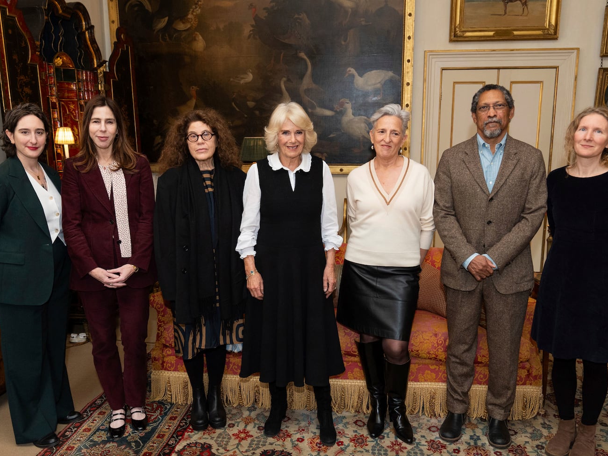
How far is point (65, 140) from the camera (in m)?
4.24
